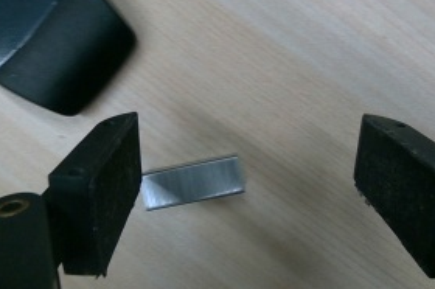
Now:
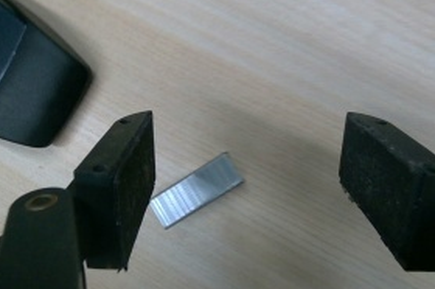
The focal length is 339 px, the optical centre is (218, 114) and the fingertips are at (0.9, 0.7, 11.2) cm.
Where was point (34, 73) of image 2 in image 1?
[74, 31]
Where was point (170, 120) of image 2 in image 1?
[217, 106]
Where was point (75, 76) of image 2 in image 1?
[117, 41]
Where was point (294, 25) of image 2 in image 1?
[369, 24]
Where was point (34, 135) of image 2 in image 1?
[62, 101]
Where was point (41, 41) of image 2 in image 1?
out of view
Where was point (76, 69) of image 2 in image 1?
[120, 33]
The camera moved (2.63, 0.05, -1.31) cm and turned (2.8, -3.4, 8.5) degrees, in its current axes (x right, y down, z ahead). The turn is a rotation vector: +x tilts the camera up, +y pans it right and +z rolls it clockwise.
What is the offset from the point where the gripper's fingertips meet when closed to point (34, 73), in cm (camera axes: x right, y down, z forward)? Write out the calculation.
Same point in image 1: (74, 31)
Lens distortion: small
Without the rotation = (74, 31) rotated by (-2.8, 3.4, -8.5) degrees = (89, 70)
Parallax in x = 89 − 34 = 55 px
Pixels from centre = 89 − 218 = -129 px
Depth = (focal length × move right − pixels from centre × move ahead) ÷ parallax = (339 × 2.63 − (-129) × (-1.31)) ÷ 55 = (891.57 − 168.99) ÷ 55 = 722.58 ÷ 55 = 13.1 cm
Right of the camera = (x − centre x) × depth ÷ focal length = (34 − 218) × 13.1 ÷ 339 = -7.1 cm
Down from the camera = (y − centre y) × depth ÷ focal length = (73 − 114) × 13.1 ÷ 339 = -1.6 cm
From the fingertips = (right, down, depth) − fingertips = (-7.1, -1.6, 13.1) − (0.9, 0.7, 11.2) = (-8.0, -2.3, 1.9) cm
Would closing now pinch that exact spot? no
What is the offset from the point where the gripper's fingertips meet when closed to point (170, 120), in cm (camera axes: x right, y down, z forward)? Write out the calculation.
Same point in image 1: (217, 106)
Lens distortion: small
Without the rotation = (217, 106) rotated by (-2.8, 3.4, -8.5) degrees = (237, 121)
Parallax in x = 237 − 170 = 67 px
Pixels from centre = 237 − 218 = 19 px
Depth = (focal length × move right − pixels from centre × move ahead) ÷ parallax = (339 × 2.63 − 19 × (-1.31)) ÷ 67 = (891.57 − (-24.89)) ÷ 67 = 916.46 ÷ 67 = 13.7 cm
Right of the camera = (x − centre x) × depth ÷ focal length = (170 − 218) × 13.7 ÷ 339 = -1.9 cm
Down from the camera = (y − centre y) × depth ÷ focal length = (120 − 114) × 13.7 ÷ 339 = 0.2 cm
From the fingertips = (right, down, depth) − fingertips = (-1.9, 0.2, 13.7) − (0.9, 0.7, 11.2) = (-2.8, -0.5, 2.5) cm
Would closing now pinch that exact spot? no
